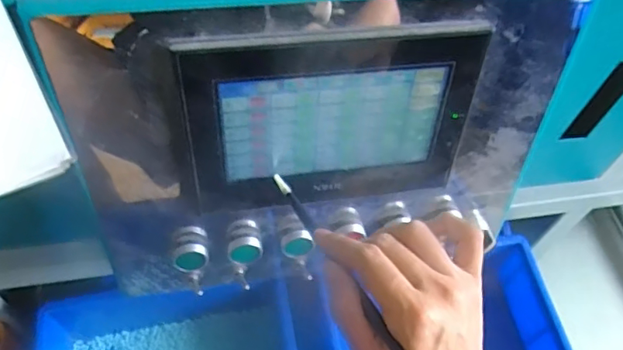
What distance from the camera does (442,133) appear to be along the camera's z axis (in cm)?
40.4

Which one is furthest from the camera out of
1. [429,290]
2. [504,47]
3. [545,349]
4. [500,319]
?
[500,319]

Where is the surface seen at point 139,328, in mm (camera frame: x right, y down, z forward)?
(-216, 193, 677)

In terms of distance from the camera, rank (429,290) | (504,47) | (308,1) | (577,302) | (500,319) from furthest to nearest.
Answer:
(577,302), (500,319), (504,47), (308,1), (429,290)

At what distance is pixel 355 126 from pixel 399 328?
154mm

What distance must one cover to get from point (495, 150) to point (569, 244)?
492 millimetres

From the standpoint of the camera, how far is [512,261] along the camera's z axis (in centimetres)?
69.3

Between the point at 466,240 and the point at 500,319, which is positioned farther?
the point at 500,319

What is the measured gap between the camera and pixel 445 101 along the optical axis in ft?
1.26

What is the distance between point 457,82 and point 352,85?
3.00 inches

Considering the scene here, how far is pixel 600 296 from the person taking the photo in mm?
809

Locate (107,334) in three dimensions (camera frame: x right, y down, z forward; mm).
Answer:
(-255, 200, 673)

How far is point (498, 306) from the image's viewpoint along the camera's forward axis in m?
0.71

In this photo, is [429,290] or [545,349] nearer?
[429,290]

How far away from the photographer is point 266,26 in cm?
32.7

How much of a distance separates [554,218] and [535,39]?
0.40m

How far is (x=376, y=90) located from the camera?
0.37m

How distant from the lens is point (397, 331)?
289 mm

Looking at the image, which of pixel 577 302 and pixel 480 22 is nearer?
pixel 480 22

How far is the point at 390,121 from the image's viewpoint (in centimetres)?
38.9

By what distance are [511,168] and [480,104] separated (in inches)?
3.30

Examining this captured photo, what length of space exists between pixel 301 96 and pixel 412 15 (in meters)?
0.09

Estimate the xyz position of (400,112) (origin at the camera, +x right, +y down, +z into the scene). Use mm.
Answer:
(64, -45, 386)
